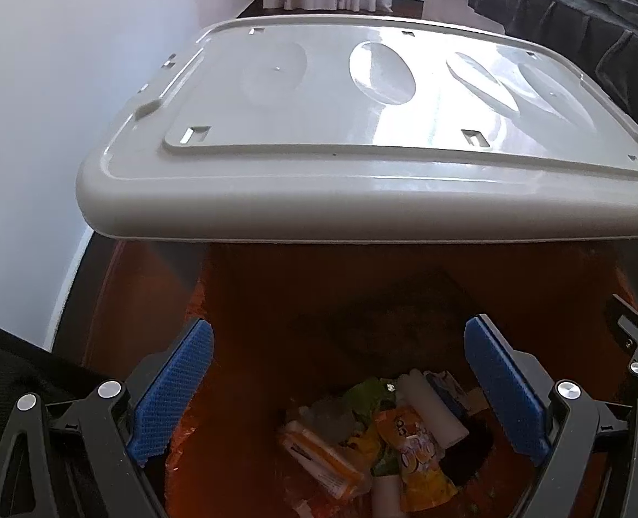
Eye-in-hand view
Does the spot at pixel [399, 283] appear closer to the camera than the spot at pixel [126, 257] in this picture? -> Yes.
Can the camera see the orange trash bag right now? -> Yes.
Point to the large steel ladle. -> This image doesn't seem to have a large steel ladle in it.
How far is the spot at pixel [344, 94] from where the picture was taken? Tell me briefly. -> About 10.7 inches.
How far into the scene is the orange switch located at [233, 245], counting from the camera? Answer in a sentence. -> I'd need a view that shows the orange switch, and this one doesn't.
